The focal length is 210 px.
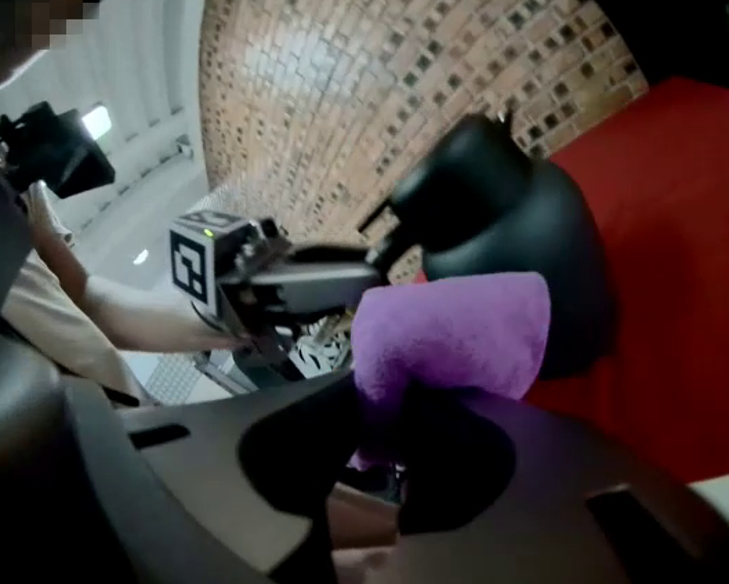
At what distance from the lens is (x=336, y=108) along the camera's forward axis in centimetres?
69.0

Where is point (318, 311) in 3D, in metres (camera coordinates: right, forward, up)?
(-0.036, 0.162, -0.015)

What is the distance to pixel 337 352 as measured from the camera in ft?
7.594

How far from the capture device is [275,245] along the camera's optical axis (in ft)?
0.645

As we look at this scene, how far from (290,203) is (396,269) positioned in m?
0.907

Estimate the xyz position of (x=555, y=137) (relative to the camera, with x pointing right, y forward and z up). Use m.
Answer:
(0.621, 0.400, 0.488)

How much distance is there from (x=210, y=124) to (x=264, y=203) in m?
0.771

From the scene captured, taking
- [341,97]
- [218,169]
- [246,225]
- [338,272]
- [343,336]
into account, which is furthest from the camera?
[343,336]

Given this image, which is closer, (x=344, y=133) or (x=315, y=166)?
(x=344, y=133)

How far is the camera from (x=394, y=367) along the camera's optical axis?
0.096m

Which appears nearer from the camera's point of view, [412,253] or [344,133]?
[344,133]

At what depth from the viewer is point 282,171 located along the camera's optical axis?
3.825ft

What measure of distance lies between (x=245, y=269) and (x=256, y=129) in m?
1.369

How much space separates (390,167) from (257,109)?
2.809 feet

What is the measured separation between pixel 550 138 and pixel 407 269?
3.415 feet

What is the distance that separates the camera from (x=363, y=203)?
3.545 ft

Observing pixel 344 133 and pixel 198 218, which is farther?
pixel 344 133

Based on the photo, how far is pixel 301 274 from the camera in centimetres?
14.8

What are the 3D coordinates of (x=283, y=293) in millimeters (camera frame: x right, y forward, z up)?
(-61, 153, -2)

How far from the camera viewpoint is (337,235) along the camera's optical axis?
143.4 cm

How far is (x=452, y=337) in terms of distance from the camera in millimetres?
91

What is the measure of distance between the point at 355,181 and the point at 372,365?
107.0 centimetres

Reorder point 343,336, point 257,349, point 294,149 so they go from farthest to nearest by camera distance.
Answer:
point 343,336 → point 294,149 → point 257,349
